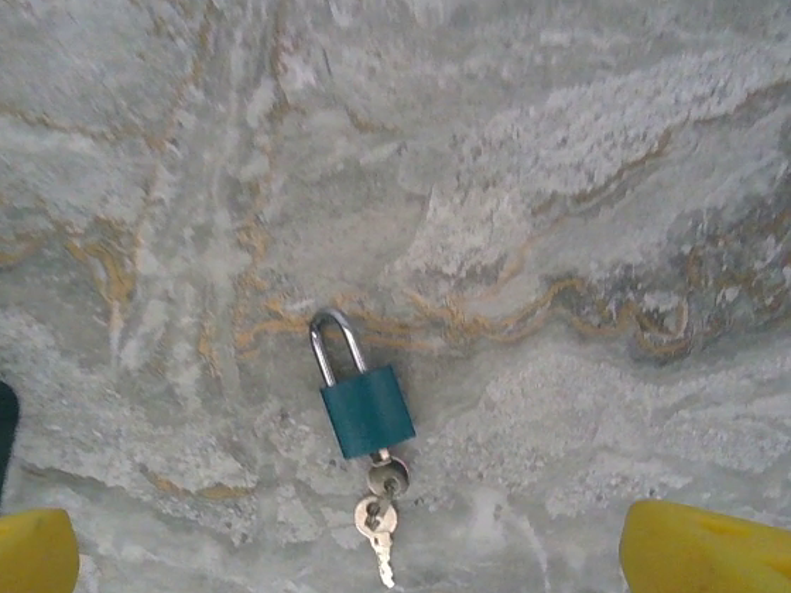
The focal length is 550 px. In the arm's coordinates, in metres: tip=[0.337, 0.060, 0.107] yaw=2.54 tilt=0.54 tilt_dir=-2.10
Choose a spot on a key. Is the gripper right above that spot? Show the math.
Key: pixel (386, 475)
Where the gripper would land: (361, 457)
Offset right in the image ≈ 0.008 m
Offset up in the image ≈ -0.007 m
Image right, in the arm's axes = (cos(yaw), sin(yaw)) = (cos(2.54), sin(2.54)) = (-0.824, 0.566)
Image up, in the arm's axes = (-sin(yaw), cos(yaw)) = (-0.566, -0.824)
Move = offset right × image right + offset up × image up = 0.008 × (-0.824, 0.566) + (-0.007) × (-0.566, -0.824) = (-0.003, 0.010) m
Goal = tip + move = (0.337, 0.060) + (-0.003, 0.010) = (0.334, 0.070) m
Length of the move = √((-0.003)² + 0.010²) = 0.010 m
Lined up (within 0.02 m)? 0.010 < 0.02, so yes
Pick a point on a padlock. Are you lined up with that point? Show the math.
Padlock: pixel (367, 411)
Where the gripper would land: (361, 457)
Offset right in the image ≈ 0.002 m
Offset up in the image ≈ 0.015 m
Image right, in the arm's axes = (cos(yaw), sin(yaw)) = (cos(2.54), sin(2.54)) = (-0.824, 0.566)
Image up, in the arm's axes = (-sin(yaw), cos(yaw)) = (-0.566, -0.824)
Move = offset right × image right + offset up × image up = 0.002 × (-0.824, 0.566) + 0.015 × (-0.566, -0.824) = (-0.010, -0.011) m
Goal = tip + move = (0.337, 0.060) + (-0.010, -0.011) = (0.327, 0.049) m
Length of the move = √((-0.010)² + (-0.011)²) = 0.015 m
Lined up (within 0.02 m)? 0.015 < 0.02, so yes
